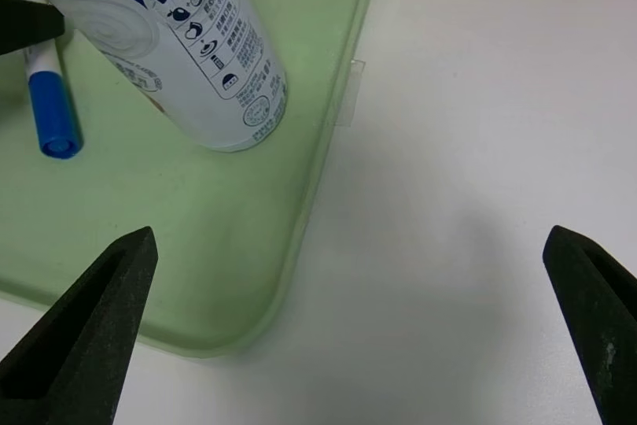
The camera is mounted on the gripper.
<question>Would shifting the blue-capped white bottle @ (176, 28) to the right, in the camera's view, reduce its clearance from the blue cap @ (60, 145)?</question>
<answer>No</answer>
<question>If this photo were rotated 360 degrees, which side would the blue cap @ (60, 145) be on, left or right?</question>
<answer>Left</answer>
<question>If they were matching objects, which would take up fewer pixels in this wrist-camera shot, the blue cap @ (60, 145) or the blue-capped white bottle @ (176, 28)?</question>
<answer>The blue cap</answer>
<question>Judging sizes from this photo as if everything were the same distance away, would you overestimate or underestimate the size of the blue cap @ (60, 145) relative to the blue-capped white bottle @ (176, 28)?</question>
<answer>Underestimate</answer>
